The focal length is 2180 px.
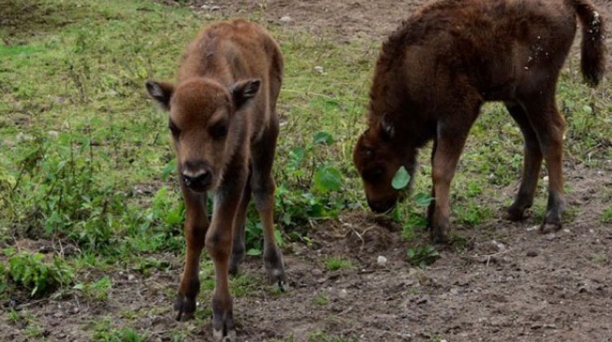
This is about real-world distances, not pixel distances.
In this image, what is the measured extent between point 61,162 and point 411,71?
2658mm

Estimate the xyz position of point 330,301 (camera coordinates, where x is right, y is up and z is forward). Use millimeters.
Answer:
(154, -810, 13540)

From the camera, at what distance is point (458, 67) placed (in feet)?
50.7

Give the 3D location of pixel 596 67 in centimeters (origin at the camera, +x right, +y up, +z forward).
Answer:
(220, 78, 1657)

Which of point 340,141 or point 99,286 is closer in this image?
point 99,286

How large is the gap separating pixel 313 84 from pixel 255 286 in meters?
9.33

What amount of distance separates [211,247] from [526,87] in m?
3.96

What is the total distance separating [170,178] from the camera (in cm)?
1786

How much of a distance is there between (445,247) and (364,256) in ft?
2.01

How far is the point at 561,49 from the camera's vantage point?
15830 millimetres

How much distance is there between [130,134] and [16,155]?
5.67 feet

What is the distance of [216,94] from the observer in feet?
39.9

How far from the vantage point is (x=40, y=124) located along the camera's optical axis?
20620 mm

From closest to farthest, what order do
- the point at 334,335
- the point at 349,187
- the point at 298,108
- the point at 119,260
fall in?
the point at 334,335
the point at 119,260
the point at 349,187
the point at 298,108

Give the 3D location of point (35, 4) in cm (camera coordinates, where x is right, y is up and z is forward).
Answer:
(-366, 225, 2944)

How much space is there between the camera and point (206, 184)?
1183 centimetres

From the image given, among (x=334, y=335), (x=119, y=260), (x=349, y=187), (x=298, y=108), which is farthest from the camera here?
(x=298, y=108)

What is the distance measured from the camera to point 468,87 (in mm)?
15447

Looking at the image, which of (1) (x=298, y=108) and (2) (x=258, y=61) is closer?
(2) (x=258, y=61)

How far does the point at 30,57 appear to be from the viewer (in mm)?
24821

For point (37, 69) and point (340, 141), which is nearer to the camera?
point (340, 141)

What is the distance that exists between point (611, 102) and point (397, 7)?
9.24 metres

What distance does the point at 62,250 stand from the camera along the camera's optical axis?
14771 millimetres
